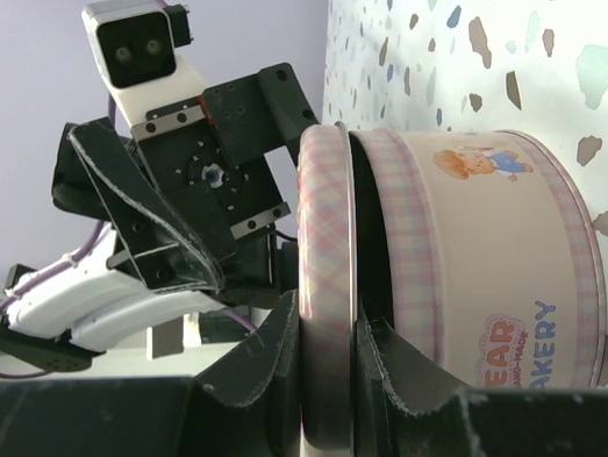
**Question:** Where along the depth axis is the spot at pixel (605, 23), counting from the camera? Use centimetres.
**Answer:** about 12.9 centimetres

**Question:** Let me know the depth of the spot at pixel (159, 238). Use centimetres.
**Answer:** about 25.8 centimetres

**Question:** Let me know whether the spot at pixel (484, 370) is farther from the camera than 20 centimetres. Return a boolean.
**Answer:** false

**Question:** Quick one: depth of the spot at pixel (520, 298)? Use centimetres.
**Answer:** about 12.7 centimetres

